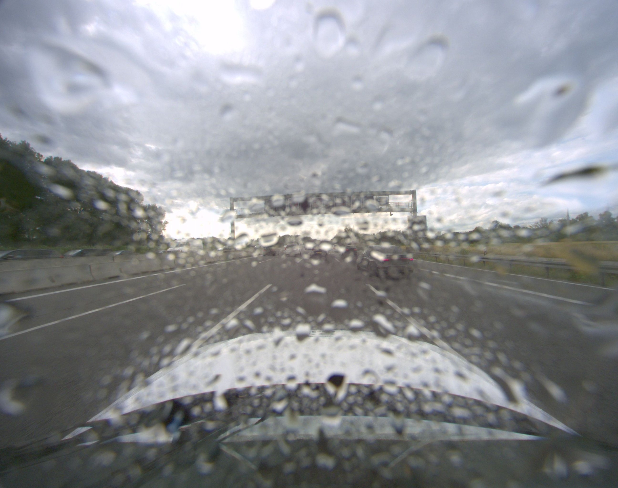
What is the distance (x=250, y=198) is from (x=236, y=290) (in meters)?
27.7

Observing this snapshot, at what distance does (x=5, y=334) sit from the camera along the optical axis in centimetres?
425

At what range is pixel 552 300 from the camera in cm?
615

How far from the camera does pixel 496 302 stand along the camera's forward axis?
6090mm

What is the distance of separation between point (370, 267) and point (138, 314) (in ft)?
24.9

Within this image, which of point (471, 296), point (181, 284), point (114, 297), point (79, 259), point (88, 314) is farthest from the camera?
point (79, 259)

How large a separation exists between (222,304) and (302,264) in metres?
13.2

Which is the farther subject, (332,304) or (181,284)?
(181,284)

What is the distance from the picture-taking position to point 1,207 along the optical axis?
72.2 metres

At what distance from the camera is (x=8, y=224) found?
72185 mm

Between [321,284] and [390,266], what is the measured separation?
9.47 ft

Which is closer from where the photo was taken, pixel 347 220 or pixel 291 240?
pixel 291 240

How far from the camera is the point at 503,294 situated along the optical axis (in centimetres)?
690

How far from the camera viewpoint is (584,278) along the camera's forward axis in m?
9.54

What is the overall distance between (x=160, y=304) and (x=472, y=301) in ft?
27.5

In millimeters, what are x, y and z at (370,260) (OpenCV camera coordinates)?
(2330, 716, 9481)

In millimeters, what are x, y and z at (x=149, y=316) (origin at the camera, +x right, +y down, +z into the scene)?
(-3691, 1637, 5214)

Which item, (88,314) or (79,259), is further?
(79,259)

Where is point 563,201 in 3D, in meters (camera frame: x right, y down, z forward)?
(14.79, -2.38, 13.68)

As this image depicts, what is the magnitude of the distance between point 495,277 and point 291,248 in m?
22.3

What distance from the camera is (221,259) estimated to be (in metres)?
24.7

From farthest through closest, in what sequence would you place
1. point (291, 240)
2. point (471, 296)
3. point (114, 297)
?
point (291, 240) → point (114, 297) → point (471, 296)

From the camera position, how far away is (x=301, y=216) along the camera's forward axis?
3384 centimetres
